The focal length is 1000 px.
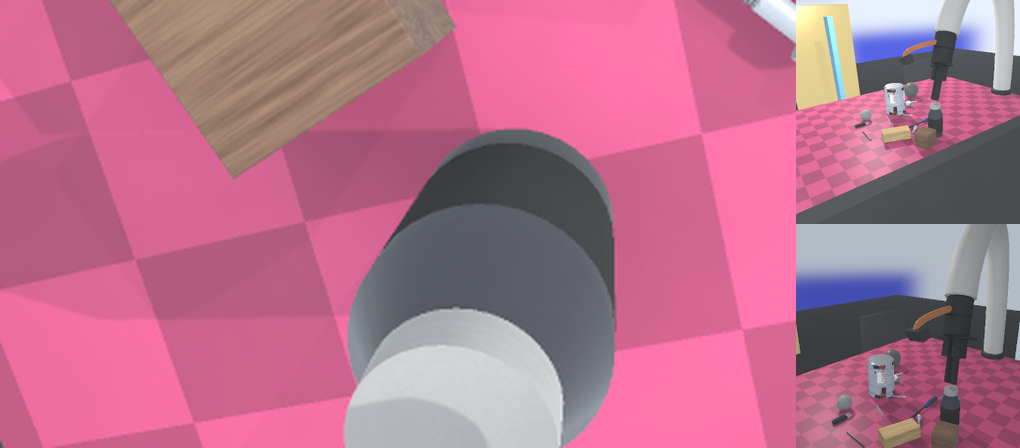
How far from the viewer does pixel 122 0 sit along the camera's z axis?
0.619 feet

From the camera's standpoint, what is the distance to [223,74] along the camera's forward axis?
0.621ft

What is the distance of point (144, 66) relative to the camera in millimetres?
240

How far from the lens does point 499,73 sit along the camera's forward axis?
22.4 cm

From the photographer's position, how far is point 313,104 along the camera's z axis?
0.187 meters

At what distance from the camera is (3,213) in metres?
0.261

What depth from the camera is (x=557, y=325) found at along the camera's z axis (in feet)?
0.495
